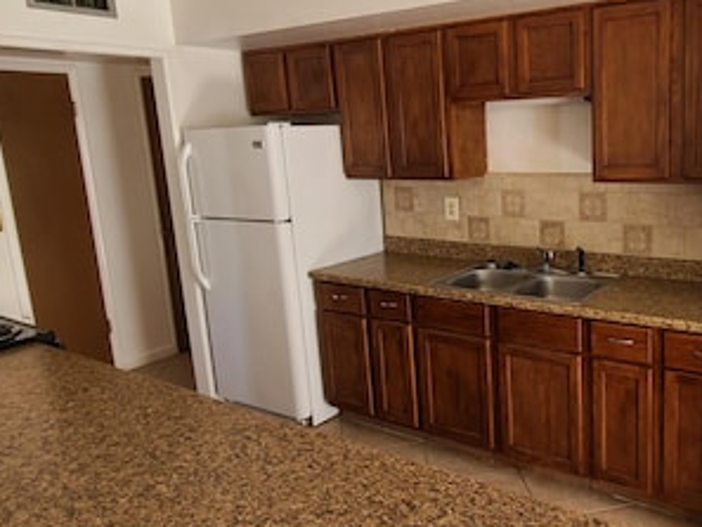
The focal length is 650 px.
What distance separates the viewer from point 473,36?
108 inches

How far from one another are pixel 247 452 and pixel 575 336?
145 centimetres

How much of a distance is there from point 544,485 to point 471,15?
2.04 meters

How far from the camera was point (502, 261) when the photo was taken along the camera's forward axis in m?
3.23

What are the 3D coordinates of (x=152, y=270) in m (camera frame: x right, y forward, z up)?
(-1.30, 4.85, -0.04)

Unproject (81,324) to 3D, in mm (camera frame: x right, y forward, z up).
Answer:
(-1649, 4623, -388)

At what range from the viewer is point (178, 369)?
4706 mm

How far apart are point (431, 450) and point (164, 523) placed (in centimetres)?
208

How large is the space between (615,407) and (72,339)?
355cm

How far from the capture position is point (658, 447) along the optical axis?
2.24 meters

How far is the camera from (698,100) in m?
2.14

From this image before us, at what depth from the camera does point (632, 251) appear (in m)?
2.73

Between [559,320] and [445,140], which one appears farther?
[445,140]

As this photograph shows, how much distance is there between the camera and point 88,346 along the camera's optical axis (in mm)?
4676

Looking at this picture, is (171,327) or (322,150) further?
(171,327)

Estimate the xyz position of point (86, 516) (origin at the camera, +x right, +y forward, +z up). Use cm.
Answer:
(-45, 128, -45)

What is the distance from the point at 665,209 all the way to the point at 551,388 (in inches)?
36.3

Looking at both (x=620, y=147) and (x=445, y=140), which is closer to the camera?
(x=620, y=147)

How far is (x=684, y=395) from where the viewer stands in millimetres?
2120

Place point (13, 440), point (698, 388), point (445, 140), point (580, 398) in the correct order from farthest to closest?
point (445, 140), point (580, 398), point (698, 388), point (13, 440)

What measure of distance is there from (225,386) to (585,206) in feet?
7.41

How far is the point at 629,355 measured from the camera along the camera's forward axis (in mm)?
2248

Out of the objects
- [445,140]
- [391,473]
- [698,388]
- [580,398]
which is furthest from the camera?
[445,140]
